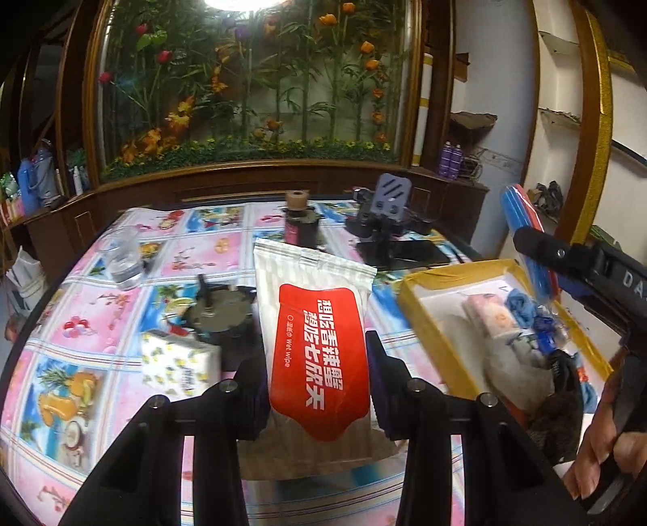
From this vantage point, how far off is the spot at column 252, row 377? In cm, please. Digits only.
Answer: 8.4
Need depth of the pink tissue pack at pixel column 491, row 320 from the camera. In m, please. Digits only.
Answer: 0.245
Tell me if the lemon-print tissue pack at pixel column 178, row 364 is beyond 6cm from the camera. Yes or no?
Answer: Yes
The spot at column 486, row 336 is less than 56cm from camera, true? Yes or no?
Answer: Yes
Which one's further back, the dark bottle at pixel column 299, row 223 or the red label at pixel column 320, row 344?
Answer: dark bottle
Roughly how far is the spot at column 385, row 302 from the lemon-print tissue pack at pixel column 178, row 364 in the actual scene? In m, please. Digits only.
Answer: 0.250
